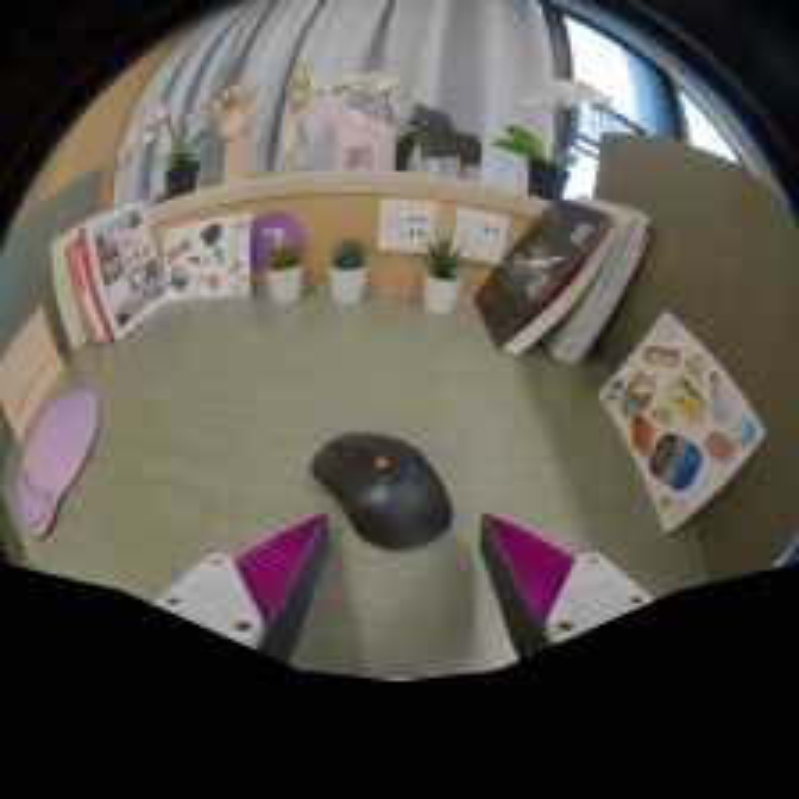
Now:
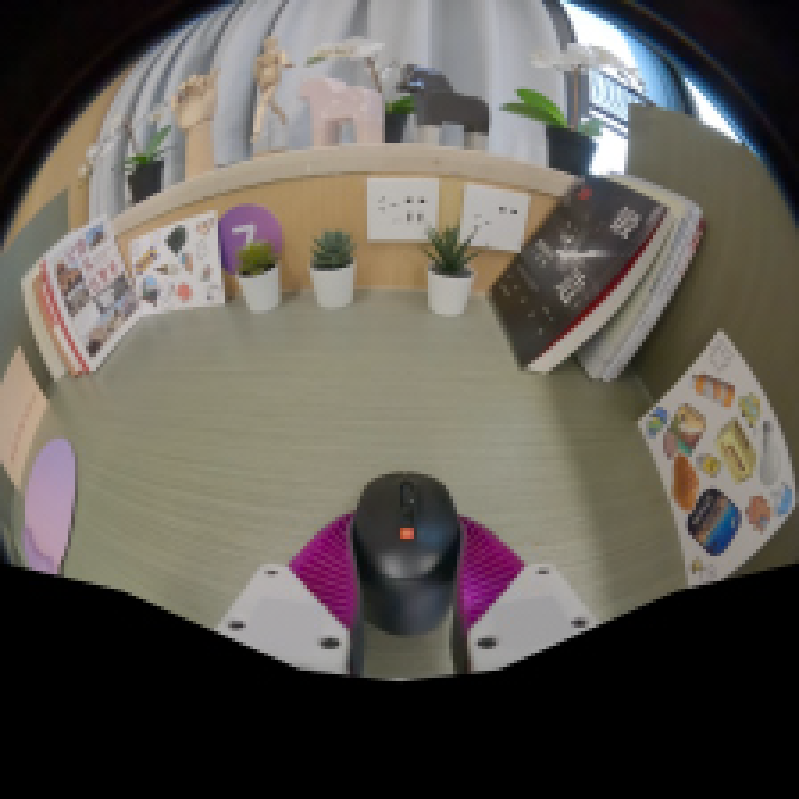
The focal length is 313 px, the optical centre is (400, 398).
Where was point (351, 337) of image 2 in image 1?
[361, 323]
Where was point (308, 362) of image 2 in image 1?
[327, 337]
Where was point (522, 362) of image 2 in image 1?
[498, 345]
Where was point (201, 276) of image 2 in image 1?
[230, 269]
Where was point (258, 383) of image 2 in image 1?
[285, 349]
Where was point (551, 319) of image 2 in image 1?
[521, 311]
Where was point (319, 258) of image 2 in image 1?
[337, 260]
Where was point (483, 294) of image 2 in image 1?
[469, 298]
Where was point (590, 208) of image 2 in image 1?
[557, 225]
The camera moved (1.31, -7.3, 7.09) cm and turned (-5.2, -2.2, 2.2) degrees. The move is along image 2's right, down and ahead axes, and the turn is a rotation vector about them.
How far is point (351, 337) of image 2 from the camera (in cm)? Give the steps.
Match in image 1: (361, 323)
Lens distortion: small
Without the rotation = (361, 323) rotated by (5.2, 2.2, -2.2) degrees = (369, 294)
Parallax in y = 294 - 337 = -43 px
Pixels from centre = 294 - 398 = -104 px
Depth = (focal length * move down - pixels from centre * move ahead) / parallax = (313 * (-7.3) - (-104) * 7.09) / (-43) = (-2284.9 - (-737.36)) / (-43) = -1547.54 / (-43) = 36.0 cm
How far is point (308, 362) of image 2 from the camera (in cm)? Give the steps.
Match in image 1: (327, 337)
Lens distortion: small
Without the rotation = (327, 337) rotated by (5.2, 2.2, -2.2) degrees = (335, 310)
Parallax in y = 310 - 362 = -52 px
Pixels from centre = 310 - 398 = -88 px
Depth = (focal length * move down - pixels from centre * move ahead) / parallax = (313 * (-7.3) - (-88) * 7.09) / (-52) = (-2284.9 - (-623.92)) / (-52) = -1660.98 / (-52) = 31.9 cm
